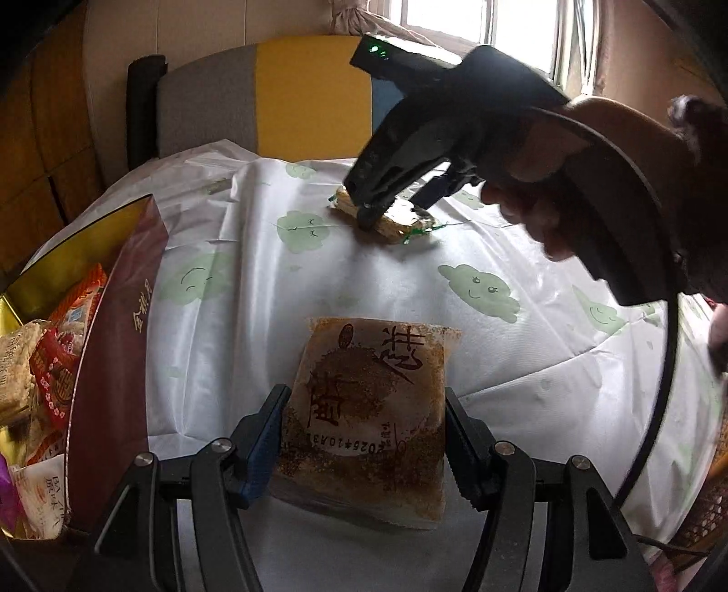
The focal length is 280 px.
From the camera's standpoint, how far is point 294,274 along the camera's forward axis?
0.580ft

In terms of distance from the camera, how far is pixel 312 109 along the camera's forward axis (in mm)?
693

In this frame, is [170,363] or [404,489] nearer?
[404,489]

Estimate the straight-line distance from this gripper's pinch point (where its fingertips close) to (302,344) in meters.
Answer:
0.04

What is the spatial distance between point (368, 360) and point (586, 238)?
0.11 meters

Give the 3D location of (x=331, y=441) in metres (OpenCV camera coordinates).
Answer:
(-0.011, 0.042, 0.089)

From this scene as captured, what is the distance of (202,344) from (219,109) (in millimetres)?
907

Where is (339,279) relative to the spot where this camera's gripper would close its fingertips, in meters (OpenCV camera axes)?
(-0.014, -0.059, 0.047)

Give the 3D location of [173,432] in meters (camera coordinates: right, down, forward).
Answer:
(-0.088, 0.053, 0.101)

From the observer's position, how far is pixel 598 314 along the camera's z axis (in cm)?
17.3

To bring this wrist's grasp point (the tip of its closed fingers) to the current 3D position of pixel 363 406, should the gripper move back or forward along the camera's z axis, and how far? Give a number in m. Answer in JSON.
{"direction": "back", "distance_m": 0.036}

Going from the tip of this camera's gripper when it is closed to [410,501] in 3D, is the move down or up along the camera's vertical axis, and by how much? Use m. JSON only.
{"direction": "down", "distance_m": 0.026}

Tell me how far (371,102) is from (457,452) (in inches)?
38.21

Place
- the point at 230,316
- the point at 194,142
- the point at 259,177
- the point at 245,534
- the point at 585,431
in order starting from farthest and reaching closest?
the point at 194,142, the point at 259,177, the point at 230,316, the point at 585,431, the point at 245,534

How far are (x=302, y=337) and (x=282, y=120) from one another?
0.86 meters

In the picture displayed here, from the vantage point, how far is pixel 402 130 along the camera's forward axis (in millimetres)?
103

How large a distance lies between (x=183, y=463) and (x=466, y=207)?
32.8 centimetres

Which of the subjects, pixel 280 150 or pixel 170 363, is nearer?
pixel 170 363

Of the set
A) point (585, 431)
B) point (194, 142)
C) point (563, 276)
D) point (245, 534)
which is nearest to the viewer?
point (245, 534)

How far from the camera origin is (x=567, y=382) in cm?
12.9

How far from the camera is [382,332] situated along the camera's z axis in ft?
0.37

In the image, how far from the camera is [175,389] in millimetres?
116

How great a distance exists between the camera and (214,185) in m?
0.30

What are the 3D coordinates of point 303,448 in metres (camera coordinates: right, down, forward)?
(-0.021, 0.046, 0.090)

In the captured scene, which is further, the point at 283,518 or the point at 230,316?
the point at 230,316

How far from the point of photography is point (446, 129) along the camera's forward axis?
95 millimetres

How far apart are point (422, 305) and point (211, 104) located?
95.8 centimetres
